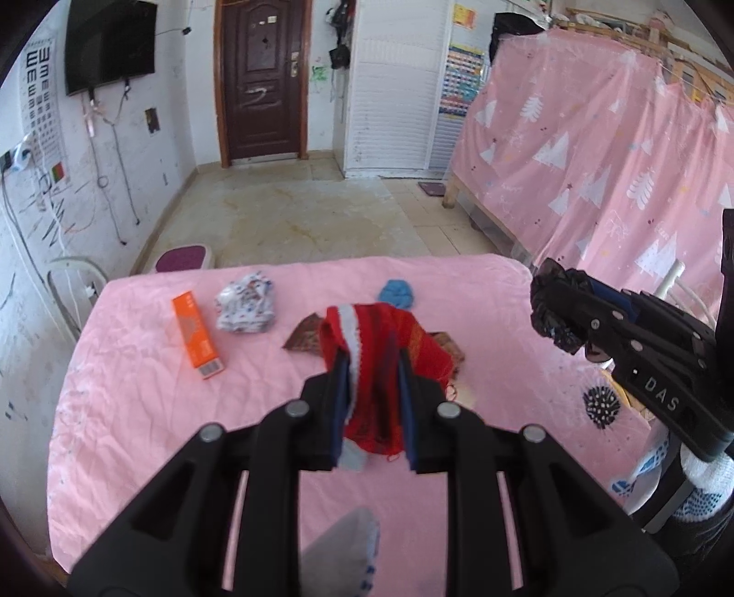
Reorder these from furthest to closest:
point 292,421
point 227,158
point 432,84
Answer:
point 227,158, point 432,84, point 292,421

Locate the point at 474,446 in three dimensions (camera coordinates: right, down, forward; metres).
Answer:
(0.027, 0.040, 0.061)

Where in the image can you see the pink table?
(137, 436)

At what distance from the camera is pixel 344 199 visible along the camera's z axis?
79.15 inches

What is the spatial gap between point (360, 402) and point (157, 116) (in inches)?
91.96

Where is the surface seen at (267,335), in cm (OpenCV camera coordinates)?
(-9.5, 4.1, 24.6)

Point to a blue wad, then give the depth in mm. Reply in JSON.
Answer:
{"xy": [397, 294], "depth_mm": 272}

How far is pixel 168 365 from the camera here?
204 millimetres

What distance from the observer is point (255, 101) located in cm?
207.6

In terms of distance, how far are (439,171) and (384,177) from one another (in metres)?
0.564

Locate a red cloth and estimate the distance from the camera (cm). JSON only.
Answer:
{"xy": [380, 349], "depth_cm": 11.6}

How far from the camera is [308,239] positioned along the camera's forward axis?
64.41 inches

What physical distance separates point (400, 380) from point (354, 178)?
7.934 ft

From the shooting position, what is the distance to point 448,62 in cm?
172.4

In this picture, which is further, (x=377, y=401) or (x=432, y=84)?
(x=432, y=84)

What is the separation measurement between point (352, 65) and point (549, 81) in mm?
1373

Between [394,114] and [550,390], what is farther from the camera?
[394,114]

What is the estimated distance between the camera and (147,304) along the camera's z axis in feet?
0.809

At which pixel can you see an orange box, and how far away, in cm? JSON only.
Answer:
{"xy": [197, 337], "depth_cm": 20.8}

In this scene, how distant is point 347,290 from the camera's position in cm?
29.6

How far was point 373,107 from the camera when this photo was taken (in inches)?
75.22

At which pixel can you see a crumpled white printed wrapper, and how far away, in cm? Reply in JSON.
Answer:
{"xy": [247, 307], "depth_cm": 23.6}
